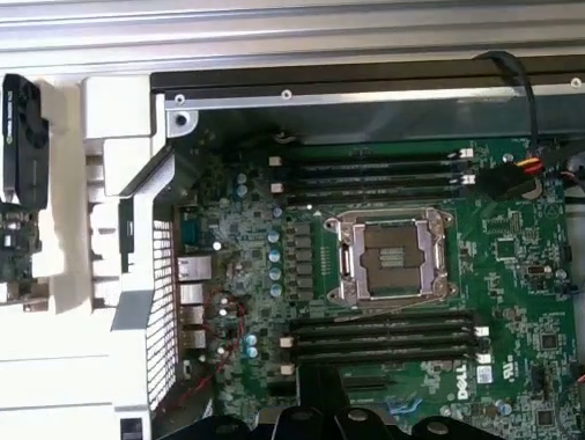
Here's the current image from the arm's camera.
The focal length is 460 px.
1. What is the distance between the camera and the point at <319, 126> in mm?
About 326 mm.
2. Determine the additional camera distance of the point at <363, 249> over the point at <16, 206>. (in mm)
The point at <363, 249> is 51 mm farther back.
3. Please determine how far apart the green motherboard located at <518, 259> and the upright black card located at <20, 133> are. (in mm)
About 384 mm apart.
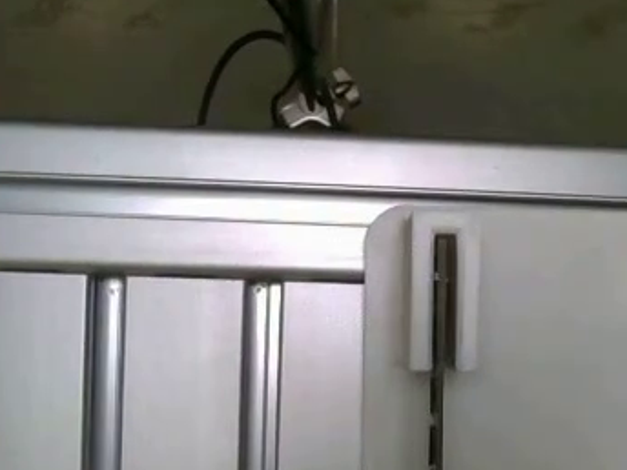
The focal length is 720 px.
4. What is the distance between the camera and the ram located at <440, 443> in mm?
About 163 mm.
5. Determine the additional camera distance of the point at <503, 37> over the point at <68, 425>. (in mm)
The point at <503, 37> is 915 mm farther back.
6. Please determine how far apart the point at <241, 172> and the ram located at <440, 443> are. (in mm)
About 84 mm apart.
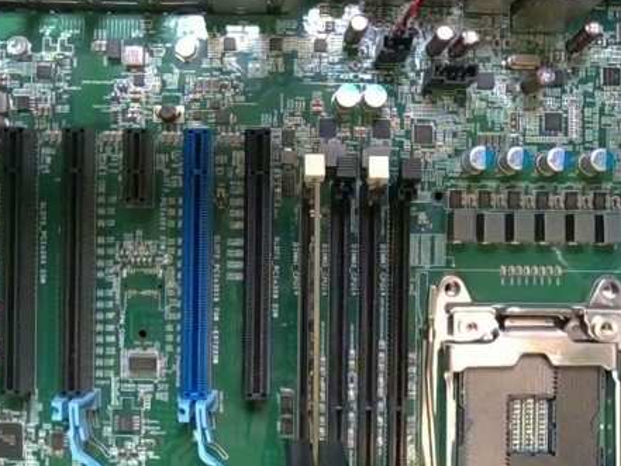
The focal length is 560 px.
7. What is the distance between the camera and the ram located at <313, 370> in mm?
About 193 mm.
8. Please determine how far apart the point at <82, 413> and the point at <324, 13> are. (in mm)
About 162 mm apart.
